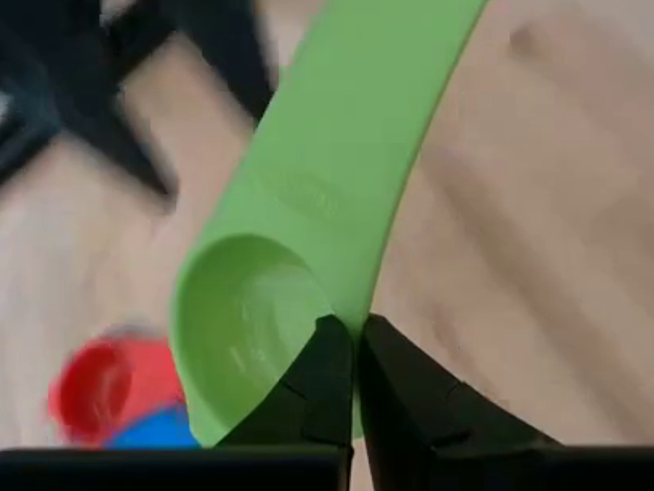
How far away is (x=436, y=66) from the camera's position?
0.348 ft

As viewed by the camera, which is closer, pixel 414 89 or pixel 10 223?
pixel 414 89

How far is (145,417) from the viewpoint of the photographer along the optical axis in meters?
0.277

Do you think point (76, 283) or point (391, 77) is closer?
point (391, 77)

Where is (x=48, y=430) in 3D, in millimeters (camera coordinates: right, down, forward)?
(-218, 145, 394)

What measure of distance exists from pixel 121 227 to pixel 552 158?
0.338 m

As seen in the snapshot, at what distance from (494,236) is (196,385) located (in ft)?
0.728

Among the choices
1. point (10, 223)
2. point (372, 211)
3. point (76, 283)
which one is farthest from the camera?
point (10, 223)

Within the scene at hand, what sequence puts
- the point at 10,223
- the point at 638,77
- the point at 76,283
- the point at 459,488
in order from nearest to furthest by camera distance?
the point at 459,488, the point at 638,77, the point at 76,283, the point at 10,223

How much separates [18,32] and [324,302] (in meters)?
0.095

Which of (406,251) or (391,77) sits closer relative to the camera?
(391,77)

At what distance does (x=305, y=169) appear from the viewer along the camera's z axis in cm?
11.3

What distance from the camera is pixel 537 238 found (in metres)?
0.292

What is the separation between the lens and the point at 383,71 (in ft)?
0.360

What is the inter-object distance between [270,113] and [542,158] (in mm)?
235

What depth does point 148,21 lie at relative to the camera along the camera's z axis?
503 mm

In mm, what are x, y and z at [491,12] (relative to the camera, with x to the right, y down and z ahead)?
(112, -159, 359)

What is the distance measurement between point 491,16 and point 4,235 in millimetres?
488

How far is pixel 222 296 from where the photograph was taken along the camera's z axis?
0.131 meters

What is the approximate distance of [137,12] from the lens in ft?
1.674

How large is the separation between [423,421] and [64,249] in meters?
0.472

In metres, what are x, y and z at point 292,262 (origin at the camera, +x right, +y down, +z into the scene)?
(-0.008, 0.004, 0.121)

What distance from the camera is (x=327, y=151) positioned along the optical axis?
11.1cm
